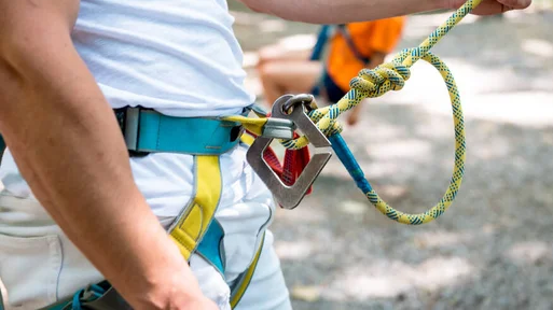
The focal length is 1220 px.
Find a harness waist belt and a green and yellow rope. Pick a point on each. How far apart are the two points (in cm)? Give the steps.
Harness waist belt: pixel (176, 132), depth ≈ 130.3 cm
Green and yellow rope: pixel (397, 83), depth ≈ 142.3 cm
Difference in the image plane ≈ 25.0 cm
Depth difference = 142.3 - 130.3 = 12.0 cm
Distance = √(difference in the image plane² + depth difference²) = √(25.0² + 12.0²) = 27.7 cm
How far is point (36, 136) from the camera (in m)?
1.134
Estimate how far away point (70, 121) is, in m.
1.134
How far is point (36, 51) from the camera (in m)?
1.120
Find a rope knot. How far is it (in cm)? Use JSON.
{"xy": [381, 80], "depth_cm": 141.2}
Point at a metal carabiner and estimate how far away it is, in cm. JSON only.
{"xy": [309, 169], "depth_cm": 133.2}
